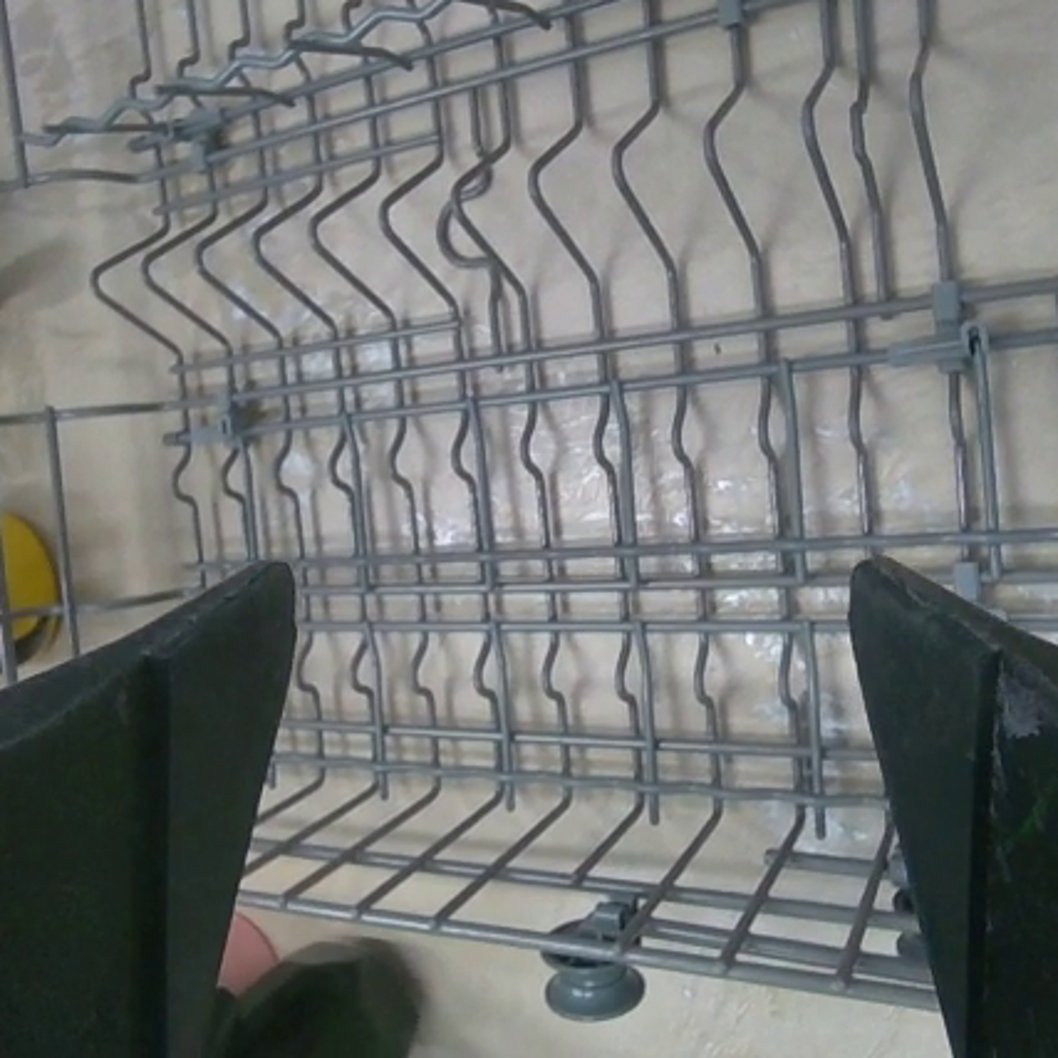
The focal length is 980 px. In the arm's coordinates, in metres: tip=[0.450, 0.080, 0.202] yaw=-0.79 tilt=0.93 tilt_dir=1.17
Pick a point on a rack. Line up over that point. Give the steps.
Rack: at (551, 308)
Where the gripper would land: (832, 496)
Offset right in the picture ≈ -0.101 m
Offset up in the picture ≈ 0.066 m
Picture right, in the arm's axes = (cos(yaw), sin(yaw)) = (cos(-0.79), sin(-0.79)) = (0.704, -0.710)
Picture up, in the arm's axes = (-sin(yaw), cos(yaw)) = (0.710, 0.704)
Move = offset right × picture right + offset up × picture up = -0.101 × (0.704, -0.710) + 0.066 × (0.710, 0.704) = (-0.024, 0.118) m
New position = tip + move = (0.450, 0.080) + (-0.024, 0.118) = (0.426, 0.198) m
Length of the move = √((-0.024)² + 0.118²) = 0.120 m
Already lined up (within 0.02 m)? 0.120 ≥ 0.02, so no
